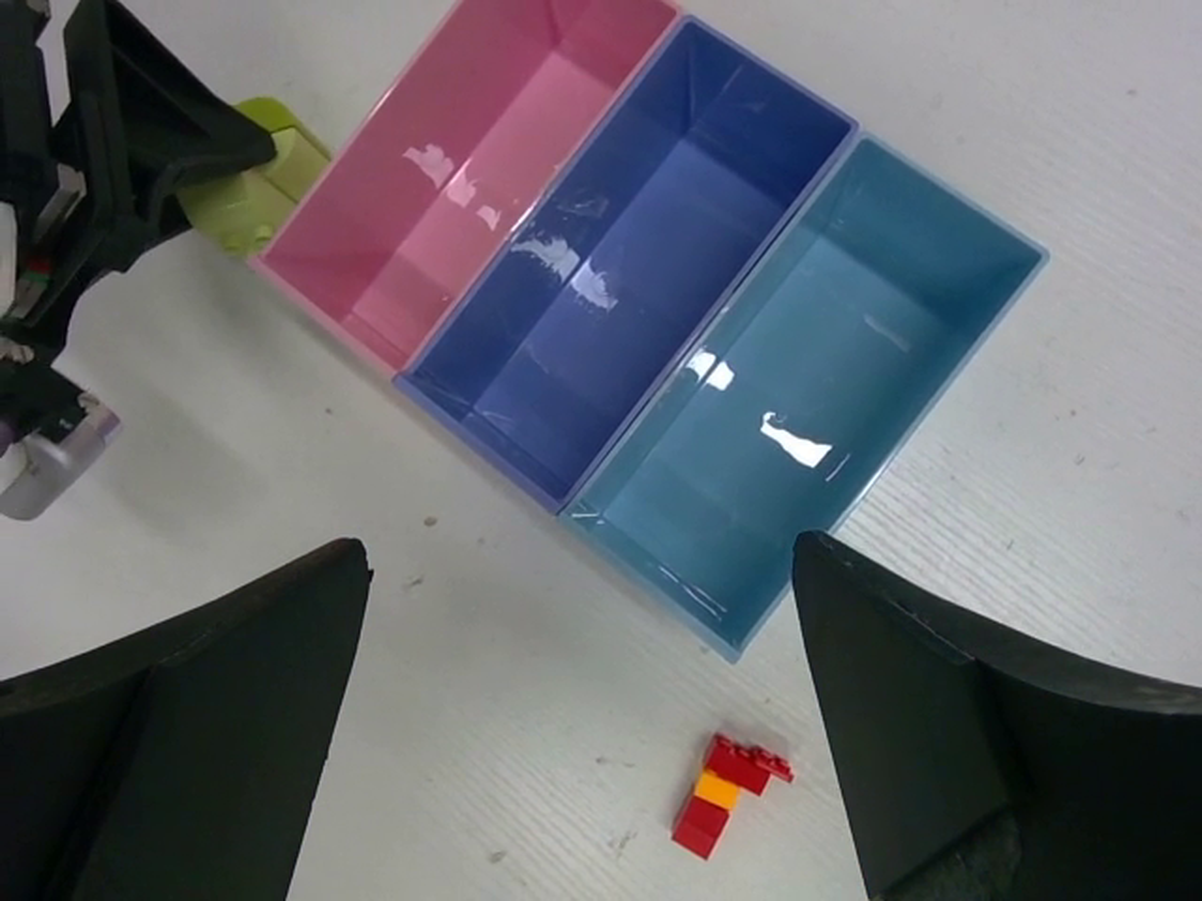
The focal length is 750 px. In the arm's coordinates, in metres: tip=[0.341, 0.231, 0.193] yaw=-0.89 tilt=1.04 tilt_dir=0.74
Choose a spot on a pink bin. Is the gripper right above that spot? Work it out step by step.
Pink bin: at (464, 141)
Where the gripper would land: (623, 560)
Gap right in the picture ~ -0.071 m
Gap up in the picture ~ 0.185 m
Picture right, in the arm's axes = (cos(yaw), sin(yaw)) = (cos(-0.89), sin(-0.89)) = (0.629, -0.777)
Picture up, in the arm's axes = (-sin(yaw), cos(yaw)) = (0.777, 0.629)
Move = gap right * picture right + gap up * picture up = -0.071 * (0.629, -0.777) + 0.185 * (0.777, 0.629) = (0.099, 0.172) m
New position = tip + move = (0.341, 0.231) + (0.099, 0.172) = (0.440, 0.403) m
Distance to move = sqrt(0.099**2 + 0.172**2) = 0.198 m
Lined up (within 0.02 m)? 0.198 >= 0.02, so no
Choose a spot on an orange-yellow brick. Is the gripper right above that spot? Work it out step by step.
Orange-yellow brick: at (716, 789)
Where the gripper would land: (623, 560)
Gap right in the picture ~ 0.029 m
Gap up in the picture ~ -0.088 m
Picture right, in the arm's axes = (cos(yaw), sin(yaw)) = (cos(-0.89), sin(-0.89)) = (0.629, -0.777)
Picture up, in the arm's axes = (-sin(yaw), cos(yaw)) = (0.777, 0.629)
Move = gap right * picture right + gap up * picture up = 0.029 * (0.629, -0.777) + (-0.088) * (0.777, 0.629) = (-0.050, -0.078) m
New position = tip + move = (0.341, 0.231) + (-0.050, -0.078) = (0.291, 0.153) m
Distance to move = sqrt((-0.050)**2 + (-0.078)**2) = 0.093 m
Lined up (within 0.02 m)? 0.093 >= 0.02, so no
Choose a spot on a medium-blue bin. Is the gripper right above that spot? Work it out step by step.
Medium-blue bin: at (878, 291)
Where the gripper would land: (623, 560)
Gap right in the picture ~ 0.103 m
Gap up in the picture ~ 0.110 m
Picture right, in the arm's axes = (cos(yaw), sin(yaw)) = (cos(-0.89), sin(-0.89)) = (0.629, -0.777)
Picture up, in the arm's axes = (-sin(yaw), cos(yaw)) = (0.777, 0.629)
Move = gap right * picture right + gap up * picture up = 0.103 * (0.629, -0.777) + 0.110 * (0.777, 0.629) = (0.150, -0.011) m
New position = tip + move = (0.341, 0.231) + (0.150, -0.011) = (0.491, 0.220) m
Distance to move = sqrt(0.150**2 + (-0.011)**2) = 0.150 m
Lined up (within 0.02 m)? 0.150 >= 0.02, so no
